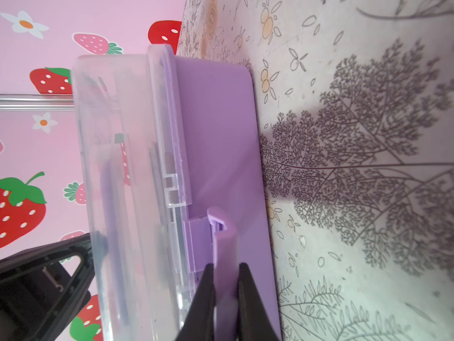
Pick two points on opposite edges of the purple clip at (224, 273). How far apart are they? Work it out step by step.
Physical size ≈ 1.0 cm
Opposite edges: (213, 274), (238, 272)
Apparent size = sqrt((238 - 213)^2 + (274 - 272)^2) = 25 px
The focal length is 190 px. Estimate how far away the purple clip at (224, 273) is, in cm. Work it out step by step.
Depth = focal length * physical size / apparent size = 190 * 1.0 / 25 = 7.6 cm
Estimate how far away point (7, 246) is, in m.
0.533
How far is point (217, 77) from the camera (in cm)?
14.6
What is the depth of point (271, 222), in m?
0.163
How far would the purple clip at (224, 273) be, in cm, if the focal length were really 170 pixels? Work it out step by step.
Depth = focal length * physical size / apparent size = 170 * 1.0 / 25 = 6.8 cm
